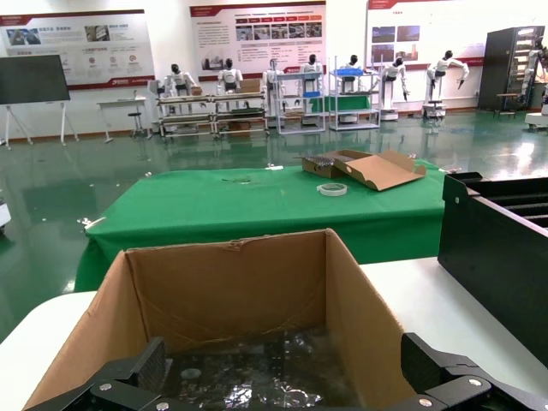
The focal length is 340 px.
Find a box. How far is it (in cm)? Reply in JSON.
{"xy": [194, 294], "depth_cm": 40.4}
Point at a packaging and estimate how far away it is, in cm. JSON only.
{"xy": [330, 171], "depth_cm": 120.5}
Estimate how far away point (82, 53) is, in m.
6.14
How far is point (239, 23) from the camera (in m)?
6.54
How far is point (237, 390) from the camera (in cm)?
35.2
